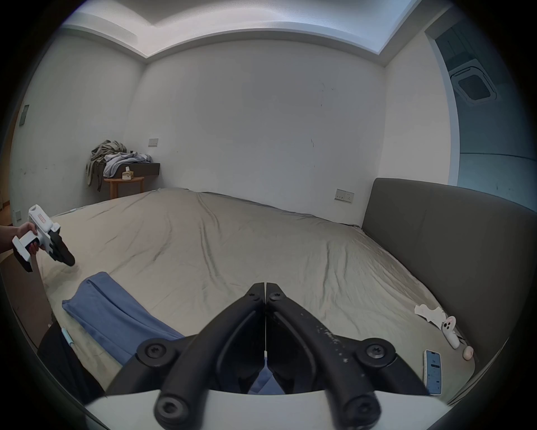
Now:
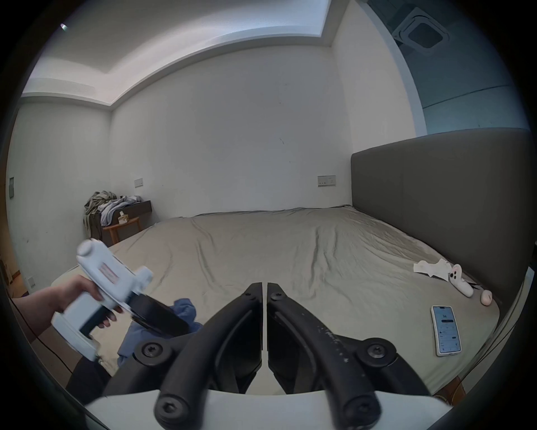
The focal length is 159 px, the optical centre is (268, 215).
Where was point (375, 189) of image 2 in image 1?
[391, 219]
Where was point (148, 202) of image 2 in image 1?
[158, 165]
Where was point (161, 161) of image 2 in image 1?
[182, 127]
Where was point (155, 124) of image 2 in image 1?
[187, 88]
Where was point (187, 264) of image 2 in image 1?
[188, 245]
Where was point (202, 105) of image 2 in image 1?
[241, 83]
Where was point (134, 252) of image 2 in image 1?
[130, 214]
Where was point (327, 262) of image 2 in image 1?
[337, 283]
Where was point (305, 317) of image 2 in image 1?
on the gripper
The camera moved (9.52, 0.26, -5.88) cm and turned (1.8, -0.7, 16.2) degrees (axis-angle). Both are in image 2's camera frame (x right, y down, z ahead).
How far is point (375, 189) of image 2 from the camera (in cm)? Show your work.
In image 1: (391, 219)
Lens distortion: too large to triangulate
Depth ≈ 93.3 cm
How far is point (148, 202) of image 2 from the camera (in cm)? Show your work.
In image 1: (158, 165)
Lens distortion: too large to triangulate
Depth ≈ 158.7 cm
